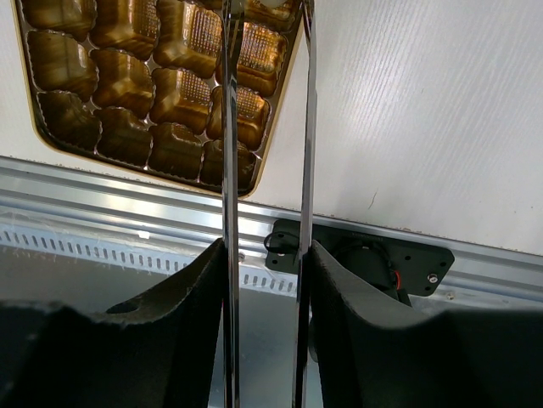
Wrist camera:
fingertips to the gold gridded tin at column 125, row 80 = 187 mm
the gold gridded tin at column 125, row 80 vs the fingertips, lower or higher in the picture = higher
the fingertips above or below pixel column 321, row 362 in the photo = above
